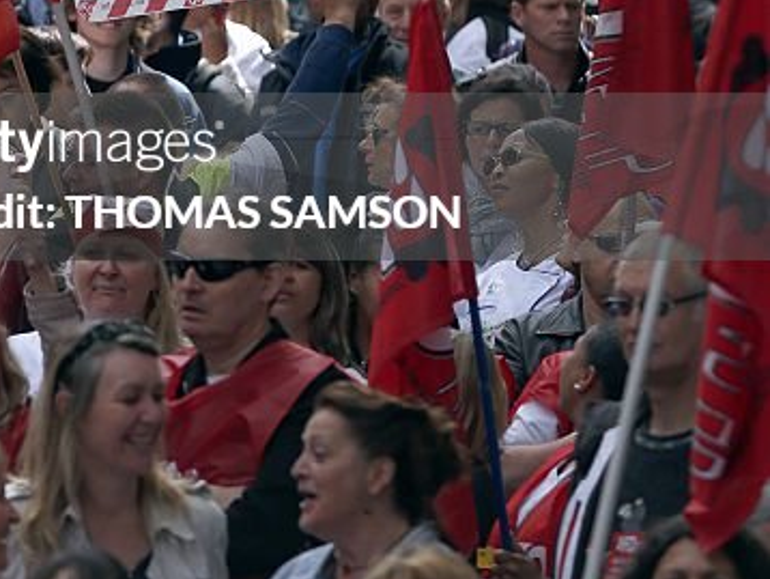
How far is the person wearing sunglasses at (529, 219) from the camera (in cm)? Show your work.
Edges: (529, 121), (524, 318)
True span ~ 32.0 cm
Span in pixels = sqrt((529 - 524)**2 + (318 - 121)**2) = 197 px
Focal length ~ 8180 px
Distance from the camera = focal length * true span / span in pixels = 8180 * 32.0 / 197 = 1328.7 cm
